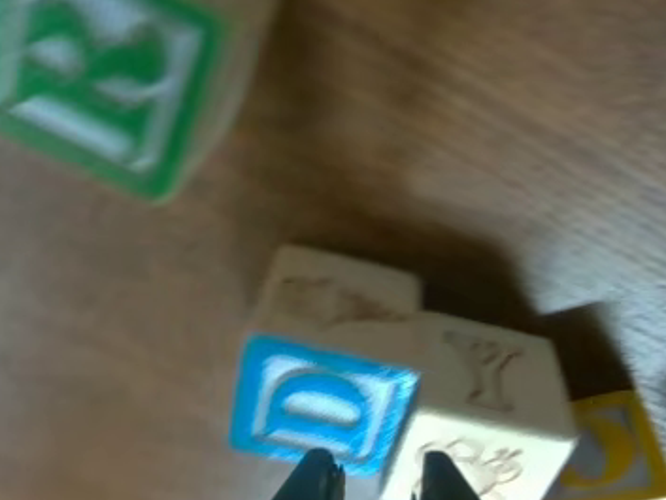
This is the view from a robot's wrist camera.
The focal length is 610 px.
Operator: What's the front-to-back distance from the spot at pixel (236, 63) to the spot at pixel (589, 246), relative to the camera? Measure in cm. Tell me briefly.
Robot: Roughly 2.8 cm.
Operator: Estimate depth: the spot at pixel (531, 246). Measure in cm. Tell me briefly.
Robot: Depth: 12.2 cm.
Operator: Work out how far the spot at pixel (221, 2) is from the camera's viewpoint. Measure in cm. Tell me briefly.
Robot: Close to 8.0 cm.
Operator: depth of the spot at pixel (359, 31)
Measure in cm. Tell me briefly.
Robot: Approximately 10.5 cm.
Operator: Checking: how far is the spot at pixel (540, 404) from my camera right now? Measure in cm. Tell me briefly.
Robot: Somewhere near 11.3 cm.
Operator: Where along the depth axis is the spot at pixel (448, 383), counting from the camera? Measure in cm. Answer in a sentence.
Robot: The camera is 11.3 cm from the spot at pixel (448, 383).
